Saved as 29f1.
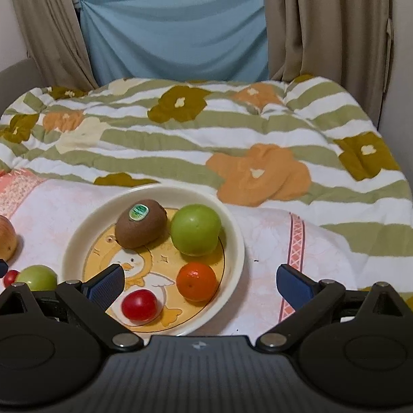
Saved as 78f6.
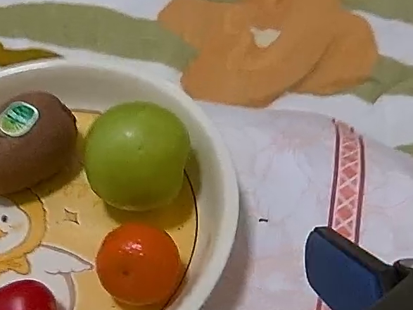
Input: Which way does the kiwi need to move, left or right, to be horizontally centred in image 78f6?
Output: right
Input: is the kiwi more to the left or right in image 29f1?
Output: left
